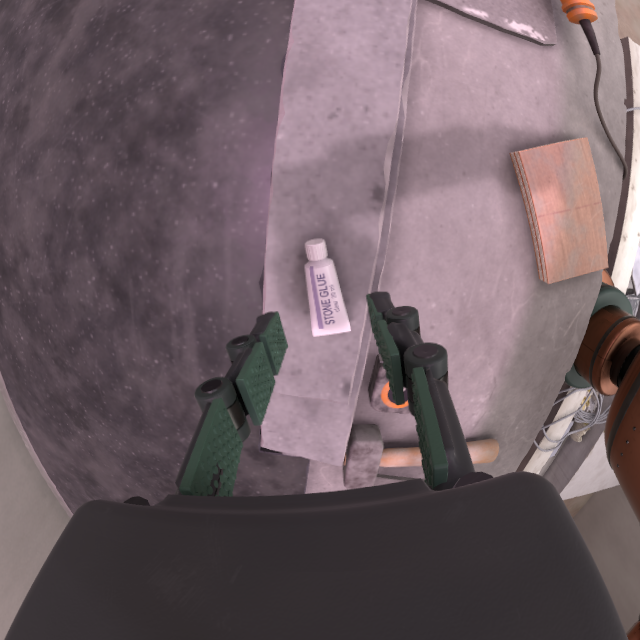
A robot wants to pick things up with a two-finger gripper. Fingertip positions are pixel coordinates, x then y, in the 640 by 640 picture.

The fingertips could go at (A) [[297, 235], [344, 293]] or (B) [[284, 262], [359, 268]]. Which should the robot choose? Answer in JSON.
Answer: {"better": "B", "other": "finger_hits_object"}

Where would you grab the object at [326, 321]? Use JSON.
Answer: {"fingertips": [[295, 287], [353, 283]]}

